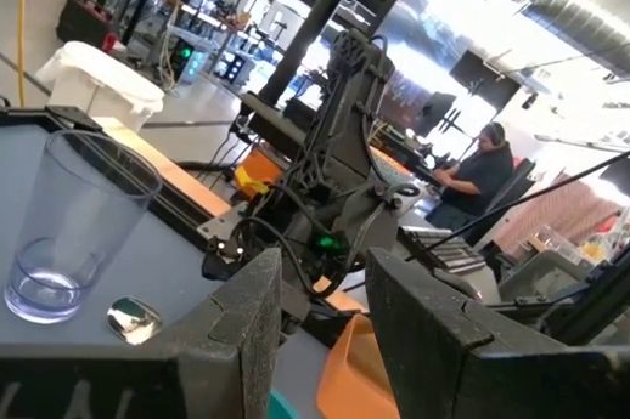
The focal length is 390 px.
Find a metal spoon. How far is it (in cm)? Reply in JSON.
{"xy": [134, 320], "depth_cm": 38.6}
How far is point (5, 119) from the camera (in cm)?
51.9
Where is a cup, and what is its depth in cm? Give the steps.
Position in the image: (56, 250)
Edges: (10, 307), (117, 142)
Size in the image = sqrt((117 - 10)^2 + (307 - 142)^2) = 197 px
Real size: about 16.2 cm
Depth = focal length * real size / size in the image = 390 * 16.2 / 197 = 32.1 cm
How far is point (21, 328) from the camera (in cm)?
31.5
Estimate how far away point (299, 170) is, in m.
0.438
